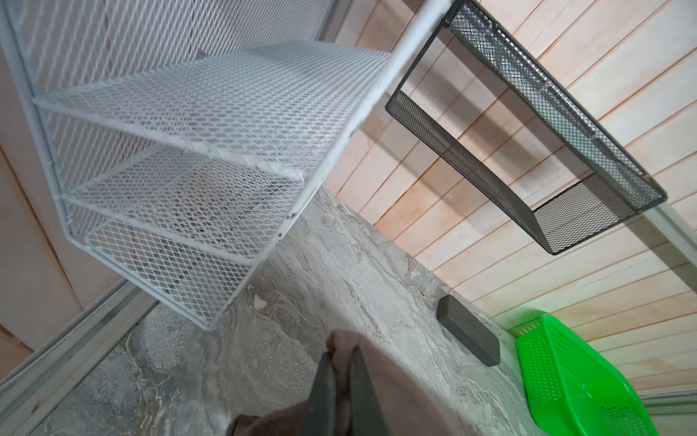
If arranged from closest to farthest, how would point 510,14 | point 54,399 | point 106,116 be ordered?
point 106,116, point 54,399, point 510,14

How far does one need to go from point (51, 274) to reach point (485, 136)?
60.4 centimetres

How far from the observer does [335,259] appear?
483mm

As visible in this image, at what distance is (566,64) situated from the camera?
360 millimetres

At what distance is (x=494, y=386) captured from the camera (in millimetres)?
524

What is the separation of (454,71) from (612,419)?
930 millimetres

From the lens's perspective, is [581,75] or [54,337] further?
[581,75]

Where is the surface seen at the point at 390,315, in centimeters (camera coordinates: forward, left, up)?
(47.8, -9.5, -16.5)

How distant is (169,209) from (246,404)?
255mm

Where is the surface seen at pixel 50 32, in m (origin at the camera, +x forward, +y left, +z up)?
(0.099, 0.118, 0.074)

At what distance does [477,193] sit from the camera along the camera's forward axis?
510mm

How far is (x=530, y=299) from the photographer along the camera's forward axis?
622 millimetres

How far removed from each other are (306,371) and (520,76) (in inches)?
17.15

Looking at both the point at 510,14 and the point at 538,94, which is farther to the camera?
the point at 510,14

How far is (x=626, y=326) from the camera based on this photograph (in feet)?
1.927

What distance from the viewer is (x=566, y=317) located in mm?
620

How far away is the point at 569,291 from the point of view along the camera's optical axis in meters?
0.577
